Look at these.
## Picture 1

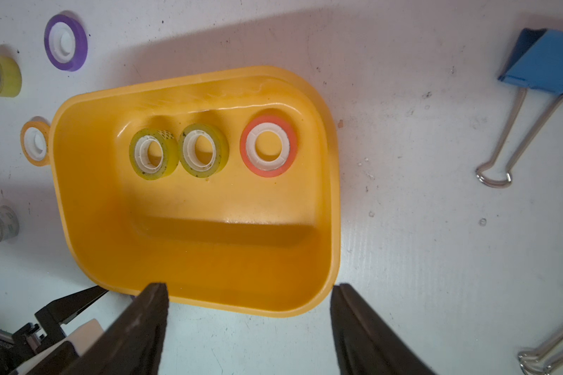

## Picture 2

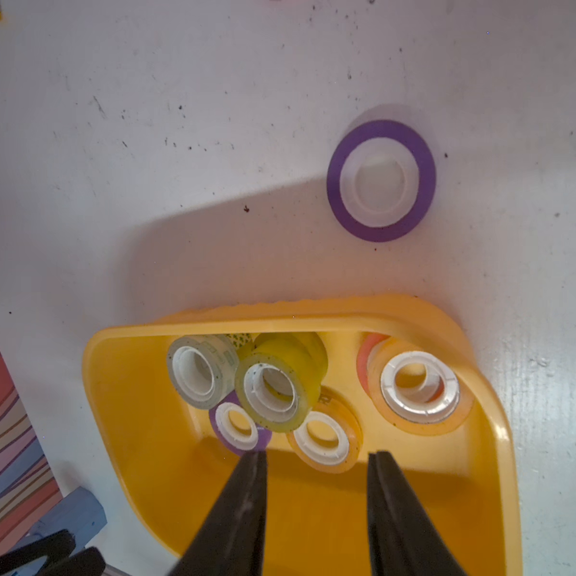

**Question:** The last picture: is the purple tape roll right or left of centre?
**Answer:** right

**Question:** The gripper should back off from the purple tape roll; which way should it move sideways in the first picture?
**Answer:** right

